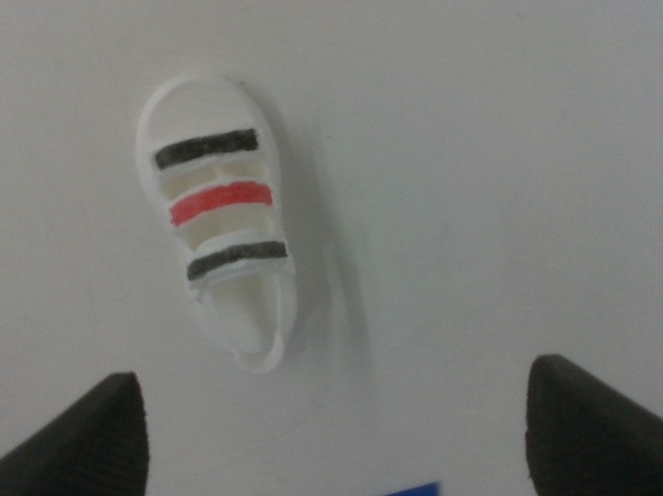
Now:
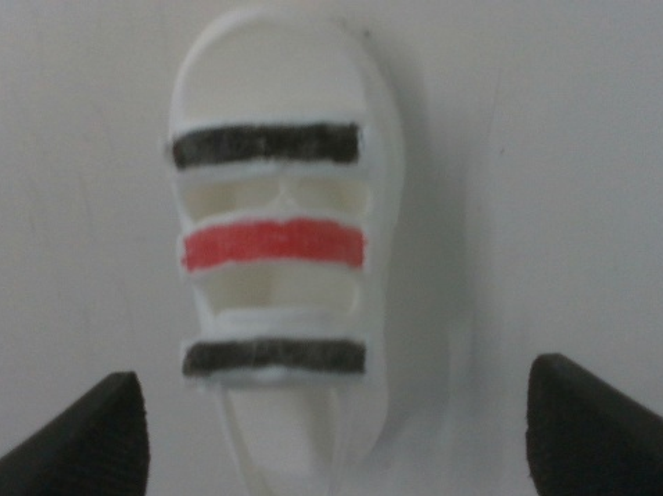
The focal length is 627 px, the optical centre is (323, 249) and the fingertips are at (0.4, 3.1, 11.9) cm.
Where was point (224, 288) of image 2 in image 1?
[200, 230]
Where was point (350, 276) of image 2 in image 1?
[266, 210]
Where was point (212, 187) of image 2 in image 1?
[179, 178]
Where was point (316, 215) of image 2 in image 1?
[243, 179]
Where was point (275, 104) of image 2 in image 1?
[206, 126]
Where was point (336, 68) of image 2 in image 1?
[232, 102]
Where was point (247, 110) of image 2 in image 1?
[187, 131]
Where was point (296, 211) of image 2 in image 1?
[232, 179]
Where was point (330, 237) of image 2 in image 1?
[253, 190]
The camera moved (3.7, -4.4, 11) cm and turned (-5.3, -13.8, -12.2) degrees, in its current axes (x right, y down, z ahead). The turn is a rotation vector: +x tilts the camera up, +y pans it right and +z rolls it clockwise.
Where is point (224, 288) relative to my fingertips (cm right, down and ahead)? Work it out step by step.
In image 1: (200, 230)
Lens distortion: small
Without the rotation = (200, 230) rotated by (5.3, 13.8, 12.2) degrees = (364, 163)
Parallax in x = 364 - 224 = 140 px
Pixels from centre = 364 - 323 = 41 px
Depth = (focal length * move right - pixels from centre * move ahead) / parallax = (627 * 3.7 - 41 * 11) / 140 = (2319.9 - 451) / 140 = 1868.9 / 140 = 13.3 cm
Right of the camera = (x - centre x) * depth / focal length = (224 - 323) * 13.3 / 627 = -2.1 cm
Down from the camera = (y - centre y) * depth / focal length = (288 - 249) * 13.3 / 627 = 0.8 cm
Offset = (right, down, depth) - fingertips = (-2.1, 0.8, 13.3) - (0.4, 3.1, 11.9) = (-2.5, -2.3, 1.4) cm
Would the fingertips close on that exact spot? no
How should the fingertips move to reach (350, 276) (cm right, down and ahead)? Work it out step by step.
In image 1: (266, 210)
Lens distortion: small
Without the rotation = (266, 210) rotated by (5.3, 13.8, 12.2) degrees = (433, 156)
Parallax in y = 156 - 276 = -120 px
Pixels from centre = 156 - 249 = -93 px
Depth = (focal length * move down - pixels from centre * move ahead) / parallax = (627 * (-4.4) - (-93) * 11) / (-120) = (-2758.8 - (-1023)) / (-120) = -1735.8 / (-120) = 14.5 cm
Right of the camera = (x - centre x) * depth / focal length = (350 - 323) * 14.5 / 627 = 0.6 cm
Down from the camera = (y - centre y) * depth / focal length = (276 - 249) * 14.5 / 627 = 0.6 cm
Offset = (right, down, depth) - fingertips = (0.6, 0.6, 14.5) - (0.4, 3.1, 11.9) = (0.2, -2.5, 2.6) cm
Would the fingertips close on that exact spot? no
